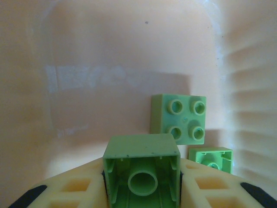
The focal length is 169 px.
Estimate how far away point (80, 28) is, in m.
0.107
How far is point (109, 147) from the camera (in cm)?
7.7
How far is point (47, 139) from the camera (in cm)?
10.0
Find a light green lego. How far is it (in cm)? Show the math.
Position in the image: (142, 168)
Opposite edges: (104, 173), (180, 170)
Size in the image = sqrt((180 - 104)^2 + (173 - 170)^2) = 76 px
Actual size: about 3.1 cm
Distance = focal length * actual size / size in the image = 169 * 3.1 / 76 = 6.9 cm
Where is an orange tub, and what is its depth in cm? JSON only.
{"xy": [108, 64], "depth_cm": 11.3}
